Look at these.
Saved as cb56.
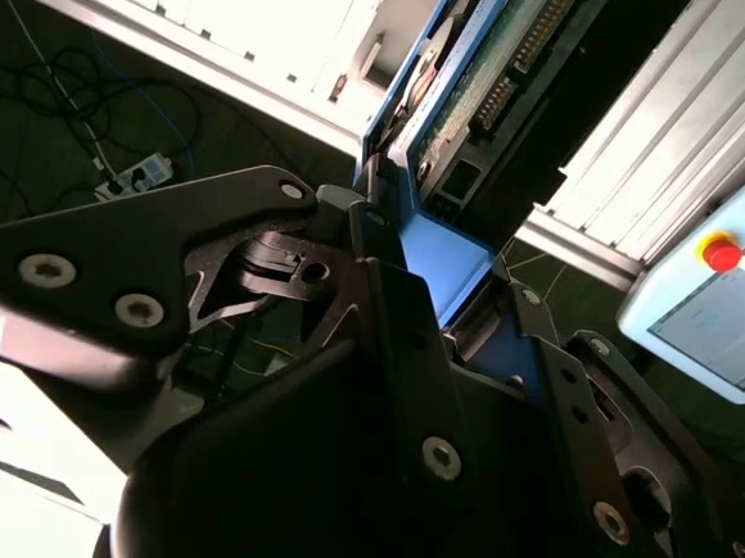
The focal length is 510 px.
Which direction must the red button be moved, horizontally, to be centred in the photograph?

left

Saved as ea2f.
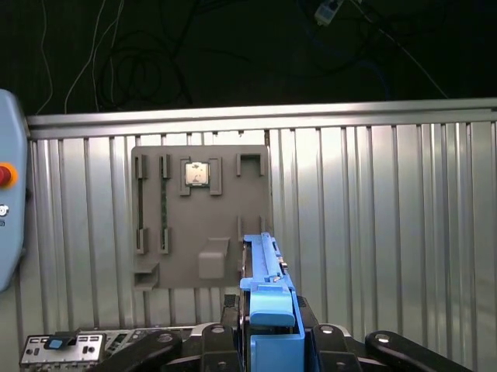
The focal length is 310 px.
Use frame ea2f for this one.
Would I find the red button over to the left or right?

left

